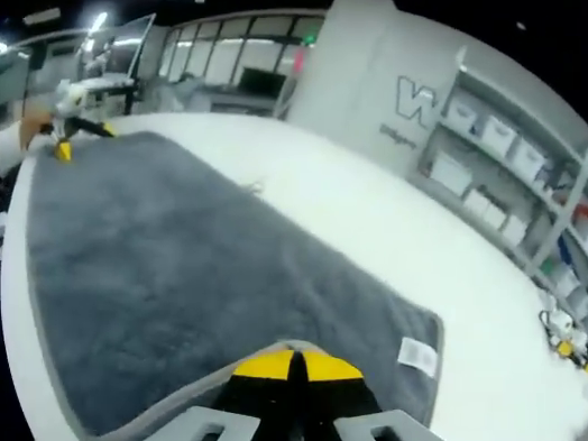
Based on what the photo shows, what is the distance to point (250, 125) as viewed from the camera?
0.87 metres

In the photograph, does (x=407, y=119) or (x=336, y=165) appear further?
(x=407, y=119)

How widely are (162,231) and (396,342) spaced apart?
0.888 ft

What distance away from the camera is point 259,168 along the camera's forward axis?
1.574 feet

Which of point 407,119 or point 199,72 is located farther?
point 199,72

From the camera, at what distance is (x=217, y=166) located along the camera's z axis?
42.3cm

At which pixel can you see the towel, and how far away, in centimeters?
[175,267], 19.5 centimeters

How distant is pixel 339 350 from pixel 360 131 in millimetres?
2765

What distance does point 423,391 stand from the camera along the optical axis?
0.15 metres

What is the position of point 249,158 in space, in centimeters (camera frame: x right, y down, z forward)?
(-9.9, -14.1, 51.8)

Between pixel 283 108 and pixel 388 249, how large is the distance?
2761 mm

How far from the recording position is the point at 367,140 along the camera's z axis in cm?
257.2

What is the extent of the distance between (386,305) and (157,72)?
6.83 meters

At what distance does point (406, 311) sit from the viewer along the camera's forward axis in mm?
241

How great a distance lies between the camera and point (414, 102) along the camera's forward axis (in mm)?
2147

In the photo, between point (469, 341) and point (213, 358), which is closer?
point (213, 358)

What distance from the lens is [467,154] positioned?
1968mm

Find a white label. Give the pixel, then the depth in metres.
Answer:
(416, 355), 0.185 metres

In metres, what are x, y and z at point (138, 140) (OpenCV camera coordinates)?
(-0.344, -0.188, 0.427)
